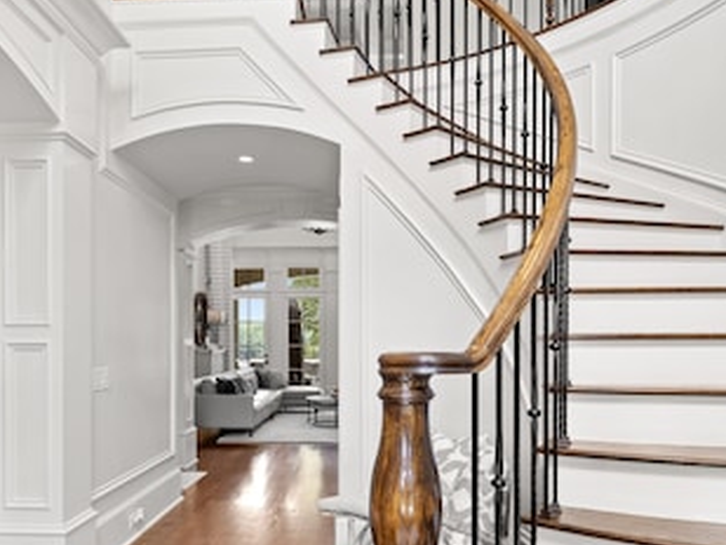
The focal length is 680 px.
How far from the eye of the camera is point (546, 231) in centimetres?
182

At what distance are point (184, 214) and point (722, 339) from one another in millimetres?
4426

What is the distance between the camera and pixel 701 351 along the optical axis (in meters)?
2.46

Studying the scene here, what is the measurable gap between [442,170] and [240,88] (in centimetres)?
121

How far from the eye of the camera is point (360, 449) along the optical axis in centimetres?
367

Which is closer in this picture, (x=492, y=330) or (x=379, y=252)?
(x=492, y=330)

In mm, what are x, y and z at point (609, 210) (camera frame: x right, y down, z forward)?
(1321, -315, 3824)

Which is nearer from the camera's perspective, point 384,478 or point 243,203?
point 384,478

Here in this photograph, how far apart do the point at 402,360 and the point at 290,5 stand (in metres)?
2.98

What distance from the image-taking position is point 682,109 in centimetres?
384

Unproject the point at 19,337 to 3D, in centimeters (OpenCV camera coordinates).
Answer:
(-167, 32, 323)

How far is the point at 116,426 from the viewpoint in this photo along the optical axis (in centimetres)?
393

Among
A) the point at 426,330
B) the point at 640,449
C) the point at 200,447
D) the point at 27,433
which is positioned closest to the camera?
the point at 640,449

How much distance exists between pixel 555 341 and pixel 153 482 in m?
3.39

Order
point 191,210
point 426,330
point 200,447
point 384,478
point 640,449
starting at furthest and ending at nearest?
point 200,447 → point 191,210 → point 426,330 → point 640,449 → point 384,478

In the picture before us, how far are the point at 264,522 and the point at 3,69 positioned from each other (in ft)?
10.1

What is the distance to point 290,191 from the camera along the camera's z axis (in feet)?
19.4

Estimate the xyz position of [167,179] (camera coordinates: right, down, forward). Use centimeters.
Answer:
(-141, -65, 497)

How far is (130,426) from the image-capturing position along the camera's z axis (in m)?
4.18

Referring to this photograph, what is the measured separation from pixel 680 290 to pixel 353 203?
1762 mm

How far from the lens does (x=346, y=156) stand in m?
3.88

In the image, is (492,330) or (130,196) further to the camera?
(130,196)

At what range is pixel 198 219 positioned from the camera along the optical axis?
229 inches
